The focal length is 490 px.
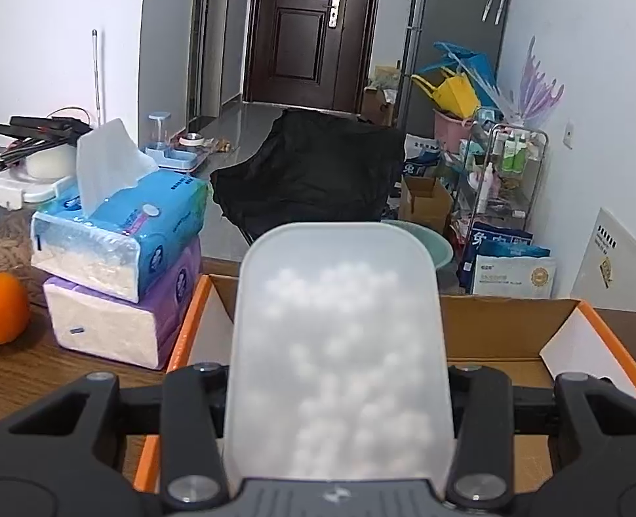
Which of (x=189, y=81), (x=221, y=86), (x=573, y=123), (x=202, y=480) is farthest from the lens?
(x=221, y=86)

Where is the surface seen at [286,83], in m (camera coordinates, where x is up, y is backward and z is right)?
(1.636, -4.409, -0.303)

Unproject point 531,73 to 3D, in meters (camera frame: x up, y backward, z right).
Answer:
(0.850, -2.006, 0.988)

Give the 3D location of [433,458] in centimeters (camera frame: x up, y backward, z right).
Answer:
(-3.7, -8.2, 2.0)

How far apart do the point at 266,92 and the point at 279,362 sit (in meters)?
4.677

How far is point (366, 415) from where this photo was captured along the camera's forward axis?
85 millimetres

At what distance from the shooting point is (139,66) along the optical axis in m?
2.375

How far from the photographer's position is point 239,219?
1444 mm

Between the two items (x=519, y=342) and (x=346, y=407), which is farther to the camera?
(x=519, y=342)

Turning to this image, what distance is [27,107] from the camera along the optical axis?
248.0 centimetres

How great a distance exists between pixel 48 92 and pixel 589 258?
9.203 ft

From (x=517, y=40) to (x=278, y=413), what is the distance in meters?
2.648

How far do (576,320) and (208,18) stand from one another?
3726 mm

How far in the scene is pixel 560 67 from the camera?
1689 millimetres

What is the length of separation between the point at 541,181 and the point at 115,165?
1.830 meters

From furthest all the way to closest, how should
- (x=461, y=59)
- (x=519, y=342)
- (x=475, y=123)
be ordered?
(x=461, y=59) > (x=475, y=123) > (x=519, y=342)

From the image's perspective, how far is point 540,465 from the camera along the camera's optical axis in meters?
0.313

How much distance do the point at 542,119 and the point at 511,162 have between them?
339 millimetres

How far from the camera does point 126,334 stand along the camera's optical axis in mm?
354

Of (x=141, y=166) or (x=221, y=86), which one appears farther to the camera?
(x=221, y=86)

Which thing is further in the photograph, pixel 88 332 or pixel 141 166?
pixel 141 166

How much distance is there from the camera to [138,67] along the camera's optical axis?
2.353 meters

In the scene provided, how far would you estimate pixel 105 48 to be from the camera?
229.5 cm
